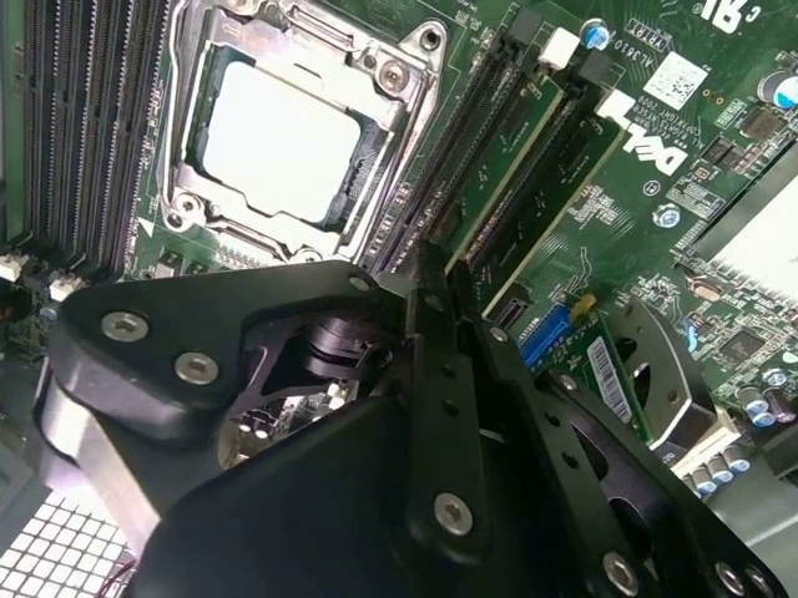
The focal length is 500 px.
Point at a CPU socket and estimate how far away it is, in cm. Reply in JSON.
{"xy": [297, 115], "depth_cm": 14.8}
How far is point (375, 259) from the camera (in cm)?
18.0
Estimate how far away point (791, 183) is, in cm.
13.9
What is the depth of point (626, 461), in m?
0.10
